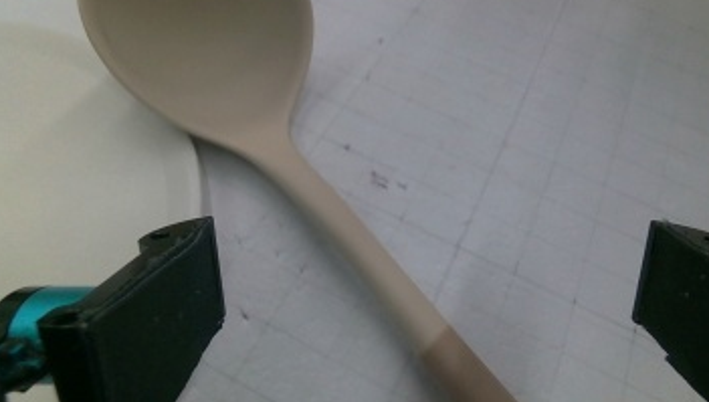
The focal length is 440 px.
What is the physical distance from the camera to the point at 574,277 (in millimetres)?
164

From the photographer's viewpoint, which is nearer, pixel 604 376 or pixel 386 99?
pixel 604 376

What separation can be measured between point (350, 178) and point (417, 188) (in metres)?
0.028

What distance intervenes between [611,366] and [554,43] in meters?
0.167

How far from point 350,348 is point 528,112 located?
0.137 metres

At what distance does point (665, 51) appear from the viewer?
23.3 cm

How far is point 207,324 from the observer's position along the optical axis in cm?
8.5

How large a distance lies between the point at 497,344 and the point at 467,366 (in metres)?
0.017

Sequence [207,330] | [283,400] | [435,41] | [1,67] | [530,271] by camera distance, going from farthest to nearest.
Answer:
[435,41] > [1,67] > [530,271] > [283,400] > [207,330]

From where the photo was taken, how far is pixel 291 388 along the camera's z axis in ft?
0.461

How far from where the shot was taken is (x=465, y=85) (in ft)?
0.691

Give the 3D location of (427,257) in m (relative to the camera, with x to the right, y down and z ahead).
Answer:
(0.028, 0.022, 0.165)

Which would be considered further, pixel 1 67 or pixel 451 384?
pixel 1 67

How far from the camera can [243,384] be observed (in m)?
0.141

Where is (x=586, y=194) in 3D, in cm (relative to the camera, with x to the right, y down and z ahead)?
(10.1, -0.3, 18.3)

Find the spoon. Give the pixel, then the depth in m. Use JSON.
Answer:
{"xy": [261, 122], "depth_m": 0.183}

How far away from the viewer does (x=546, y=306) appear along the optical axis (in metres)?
0.157

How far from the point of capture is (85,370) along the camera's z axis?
5.5 centimetres
